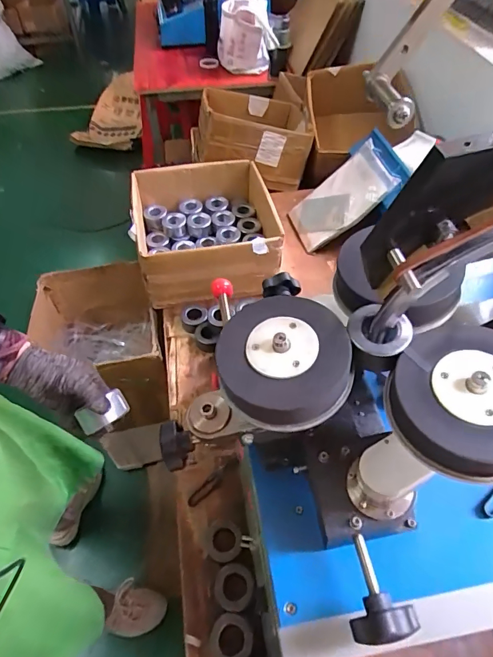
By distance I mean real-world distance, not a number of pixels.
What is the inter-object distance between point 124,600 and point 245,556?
0.659 metres

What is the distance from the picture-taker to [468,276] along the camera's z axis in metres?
0.725

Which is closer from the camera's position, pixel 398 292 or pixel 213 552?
pixel 398 292

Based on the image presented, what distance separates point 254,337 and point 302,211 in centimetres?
81.4

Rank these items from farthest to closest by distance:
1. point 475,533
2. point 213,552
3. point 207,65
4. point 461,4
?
point 207,65
point 461,4
point 213,552
point 475,533

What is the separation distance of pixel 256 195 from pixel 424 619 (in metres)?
0.910

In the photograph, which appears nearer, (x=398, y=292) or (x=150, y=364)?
(x=398, y=292)

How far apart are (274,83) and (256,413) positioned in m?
1.576

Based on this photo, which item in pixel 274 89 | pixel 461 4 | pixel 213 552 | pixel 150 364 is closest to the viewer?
pixel 213 552

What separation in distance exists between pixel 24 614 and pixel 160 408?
1.940ft

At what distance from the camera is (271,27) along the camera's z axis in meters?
1.583

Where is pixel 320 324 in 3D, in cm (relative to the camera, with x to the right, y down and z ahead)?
(7.4, -0.4, 41.0)

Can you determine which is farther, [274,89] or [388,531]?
[274,89]

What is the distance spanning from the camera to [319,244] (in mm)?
1077

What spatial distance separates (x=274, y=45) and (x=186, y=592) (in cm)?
183.8

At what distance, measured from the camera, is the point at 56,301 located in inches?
42.46

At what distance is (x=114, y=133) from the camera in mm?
2469

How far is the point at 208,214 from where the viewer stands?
3.465ft

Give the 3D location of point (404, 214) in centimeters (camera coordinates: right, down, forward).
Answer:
(13.1, -9.5, 33.9)

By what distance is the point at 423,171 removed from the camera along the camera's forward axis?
1.024 feet

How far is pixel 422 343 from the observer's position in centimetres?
38.7

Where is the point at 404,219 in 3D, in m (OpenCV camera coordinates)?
(0.131, -0.090, 0.339)

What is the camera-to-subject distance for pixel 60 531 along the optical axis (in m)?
1.149
